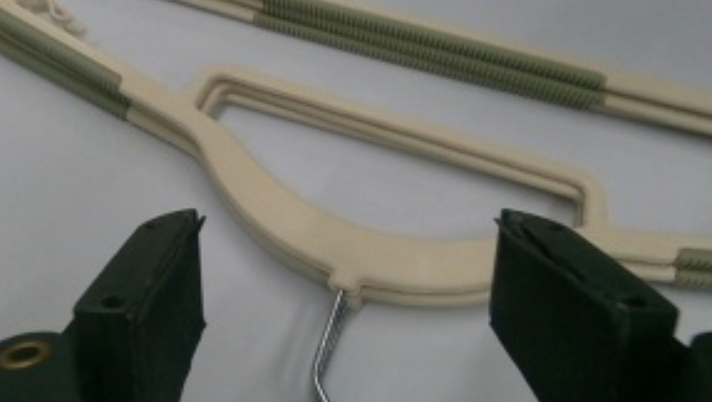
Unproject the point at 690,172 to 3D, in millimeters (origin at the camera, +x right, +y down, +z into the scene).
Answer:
(129, -11, 225)

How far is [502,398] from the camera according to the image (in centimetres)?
16.2

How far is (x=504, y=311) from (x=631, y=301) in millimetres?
28

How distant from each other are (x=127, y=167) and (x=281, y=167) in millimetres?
56

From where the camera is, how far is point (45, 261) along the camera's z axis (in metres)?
0.16

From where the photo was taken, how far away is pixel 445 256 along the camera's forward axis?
0.18 metres

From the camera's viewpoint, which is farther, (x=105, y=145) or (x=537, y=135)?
(x=537, y=135)

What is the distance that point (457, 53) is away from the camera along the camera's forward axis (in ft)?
0.79

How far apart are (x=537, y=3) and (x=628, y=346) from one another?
23.5 centimetres

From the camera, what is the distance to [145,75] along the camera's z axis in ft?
0.66

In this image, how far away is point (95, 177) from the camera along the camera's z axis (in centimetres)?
18.2

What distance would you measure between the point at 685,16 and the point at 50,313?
309mm

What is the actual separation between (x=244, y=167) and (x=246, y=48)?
69 mm

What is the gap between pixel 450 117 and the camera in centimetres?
22.3

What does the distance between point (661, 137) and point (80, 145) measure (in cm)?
22.9

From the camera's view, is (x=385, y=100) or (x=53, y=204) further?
(x=385, y=100)

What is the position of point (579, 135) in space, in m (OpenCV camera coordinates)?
(0.088, -0.026, 0.228)

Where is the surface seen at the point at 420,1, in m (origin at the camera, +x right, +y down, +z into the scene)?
(0.029, -0.094, 0.261)

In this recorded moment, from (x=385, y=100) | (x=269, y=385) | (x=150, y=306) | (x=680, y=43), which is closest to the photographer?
(x=150, y=306)

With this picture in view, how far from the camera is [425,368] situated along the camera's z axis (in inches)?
6.43

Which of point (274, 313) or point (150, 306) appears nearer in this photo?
point (150, 306)

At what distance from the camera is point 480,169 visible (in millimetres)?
210

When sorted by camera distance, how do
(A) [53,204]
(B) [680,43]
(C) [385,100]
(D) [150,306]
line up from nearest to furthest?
1. (D) [150,306]
2. (A) [53,204]
3. (C) [385,100]
4. (B) [680,43]
